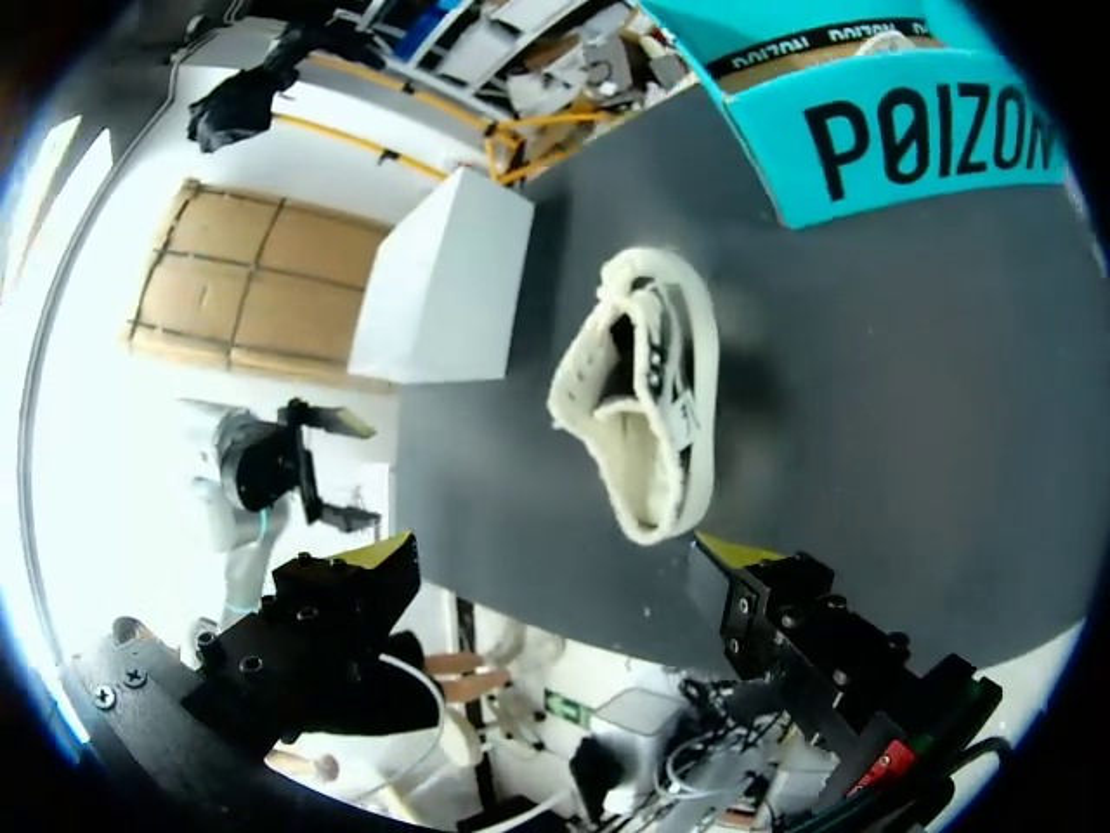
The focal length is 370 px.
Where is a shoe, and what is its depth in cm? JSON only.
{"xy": [626, 400], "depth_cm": 26.4}
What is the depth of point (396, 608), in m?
0.088
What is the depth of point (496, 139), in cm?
180.2
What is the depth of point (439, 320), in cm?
43.4
